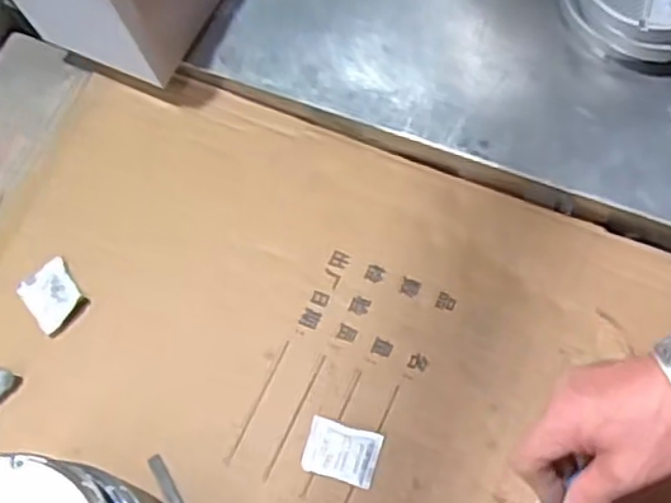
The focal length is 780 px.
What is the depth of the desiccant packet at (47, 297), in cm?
65.7
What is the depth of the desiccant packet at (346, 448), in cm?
62.1
